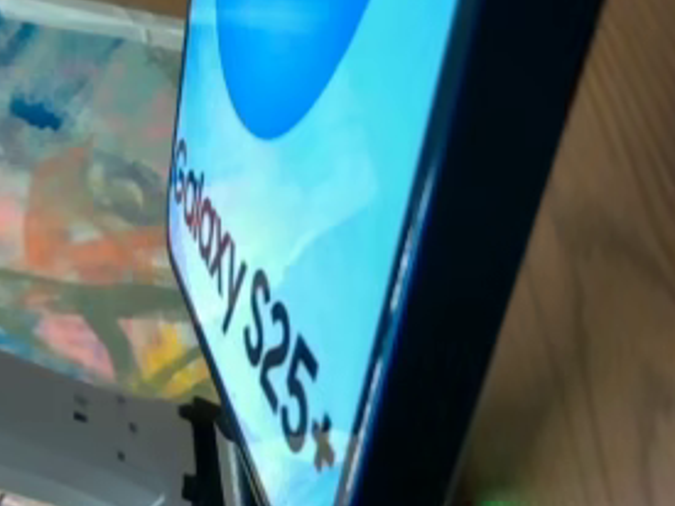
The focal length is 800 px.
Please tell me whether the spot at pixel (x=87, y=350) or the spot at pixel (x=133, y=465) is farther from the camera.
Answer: The spot at pixel (x=87, y=350) is the more distant one.
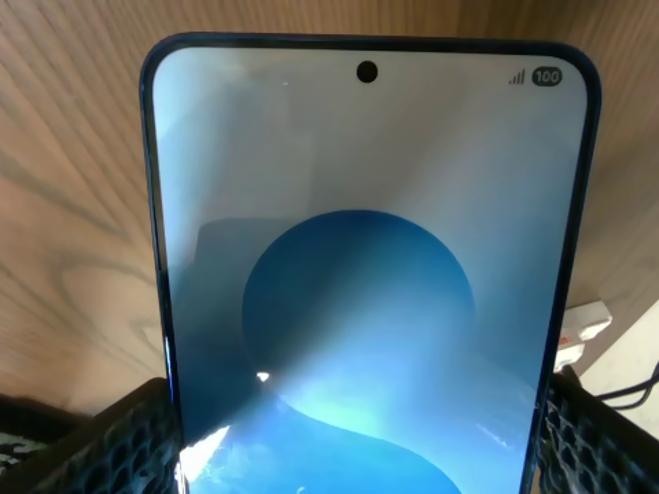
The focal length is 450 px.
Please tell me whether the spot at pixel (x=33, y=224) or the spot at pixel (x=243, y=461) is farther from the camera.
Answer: The spot at pixel (x=33, y=224) is the more distant one.
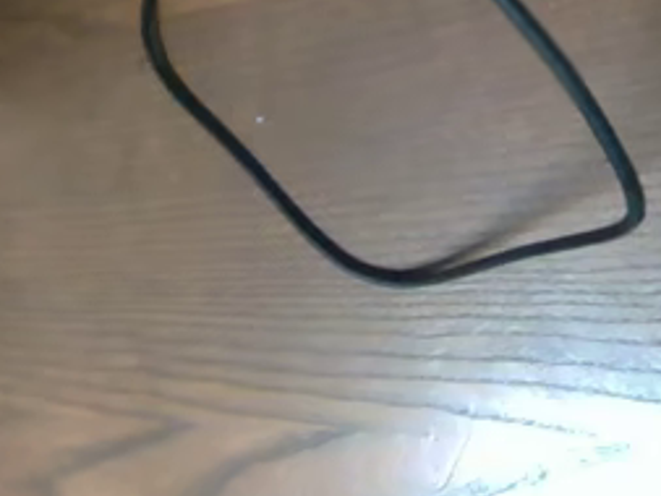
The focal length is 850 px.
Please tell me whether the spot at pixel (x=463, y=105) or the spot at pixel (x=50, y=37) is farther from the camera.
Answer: The spot at pixel (x=50, y=37) is the more distant one.
